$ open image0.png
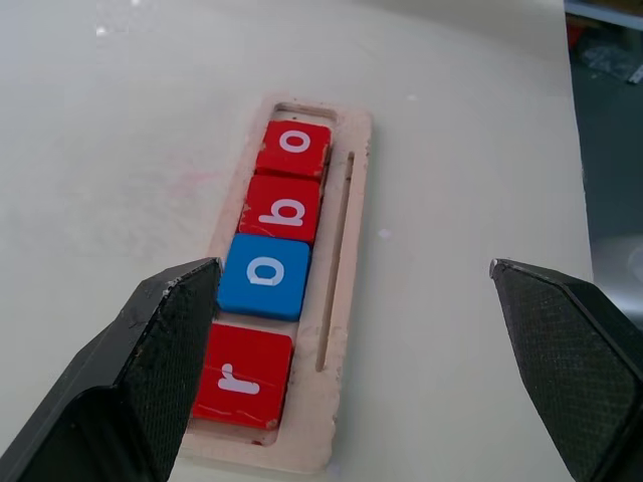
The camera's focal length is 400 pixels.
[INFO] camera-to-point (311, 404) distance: 13.5 cm
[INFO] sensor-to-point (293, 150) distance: 18.8 cm
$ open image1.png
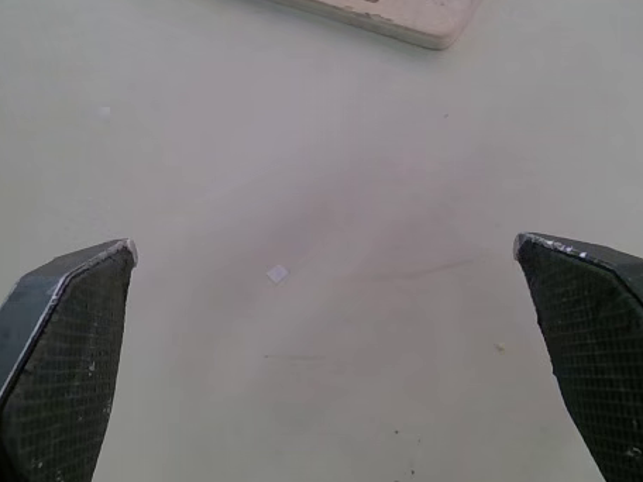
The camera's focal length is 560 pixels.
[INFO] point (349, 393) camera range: 14.7 cm
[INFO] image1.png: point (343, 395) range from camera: 14.8 cm
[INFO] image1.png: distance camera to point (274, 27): 22.1 cm
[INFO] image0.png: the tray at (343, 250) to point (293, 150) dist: 5.6 cm
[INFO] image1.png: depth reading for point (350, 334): 15.8 cm
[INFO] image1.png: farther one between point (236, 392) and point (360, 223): point (360, 223)
